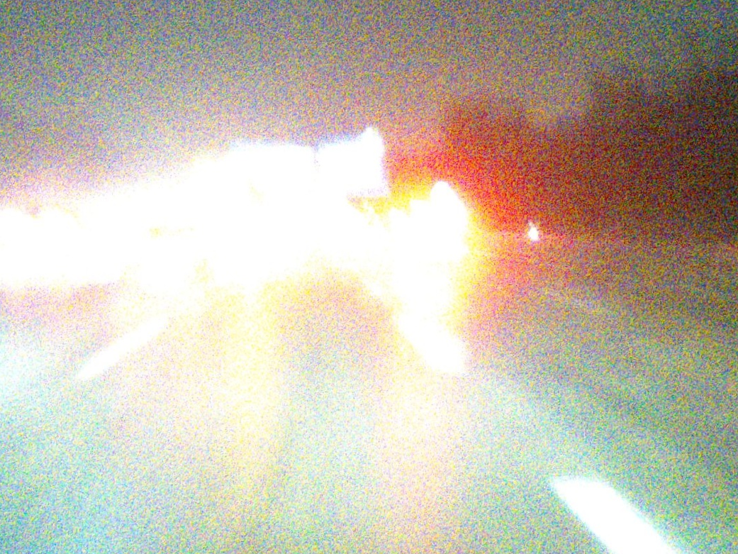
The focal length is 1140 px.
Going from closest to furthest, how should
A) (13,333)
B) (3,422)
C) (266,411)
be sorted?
(3,422) → (266,411) → (13,333)

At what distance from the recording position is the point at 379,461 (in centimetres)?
739

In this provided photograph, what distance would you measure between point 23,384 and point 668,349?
25.7 feet

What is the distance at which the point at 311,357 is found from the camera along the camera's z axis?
1258 centimetres

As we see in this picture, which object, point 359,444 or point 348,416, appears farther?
point 348,416

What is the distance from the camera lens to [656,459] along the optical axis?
7.70 metres

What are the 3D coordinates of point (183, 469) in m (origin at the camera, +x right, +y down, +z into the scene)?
(-1.14, 1.13, 7.07)

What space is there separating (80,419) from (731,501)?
4.81 m

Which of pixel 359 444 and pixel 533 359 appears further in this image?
pixel 533 359

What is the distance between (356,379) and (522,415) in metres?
2.15

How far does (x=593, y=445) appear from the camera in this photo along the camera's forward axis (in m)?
7.90

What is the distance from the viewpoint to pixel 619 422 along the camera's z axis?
8830mm

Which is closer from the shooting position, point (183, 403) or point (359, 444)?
point (359, 444)

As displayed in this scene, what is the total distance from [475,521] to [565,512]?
1.74ft

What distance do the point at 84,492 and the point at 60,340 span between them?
8.03 m

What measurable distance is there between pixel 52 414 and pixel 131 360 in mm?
3447

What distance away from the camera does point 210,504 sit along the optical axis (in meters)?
6.24

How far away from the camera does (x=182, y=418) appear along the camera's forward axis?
8.81m

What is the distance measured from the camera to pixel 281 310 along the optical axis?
18.2 m

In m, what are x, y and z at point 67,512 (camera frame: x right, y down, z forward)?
(-1.58, 1.17, 6.04)

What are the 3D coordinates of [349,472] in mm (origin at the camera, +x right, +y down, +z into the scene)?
(-120, 1148, 7151)

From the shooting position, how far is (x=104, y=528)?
583 centimetres

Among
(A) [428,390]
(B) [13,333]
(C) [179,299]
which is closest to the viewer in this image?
(A) [428,390]
